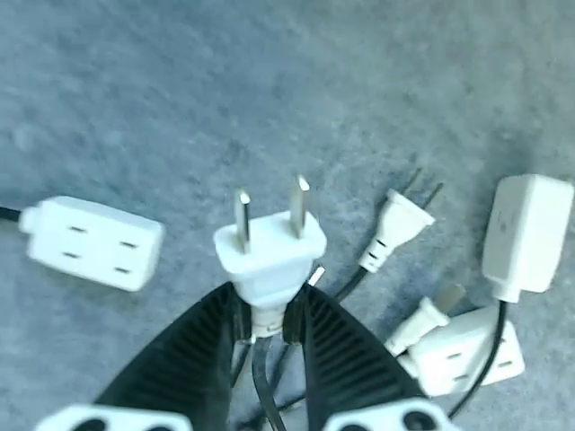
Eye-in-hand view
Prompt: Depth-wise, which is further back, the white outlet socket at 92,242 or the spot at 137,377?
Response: white outlet socket at 92,242

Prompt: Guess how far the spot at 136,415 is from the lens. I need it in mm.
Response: 75

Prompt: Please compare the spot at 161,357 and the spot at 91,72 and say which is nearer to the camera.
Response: spot at 161,357

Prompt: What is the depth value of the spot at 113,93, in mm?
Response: 178

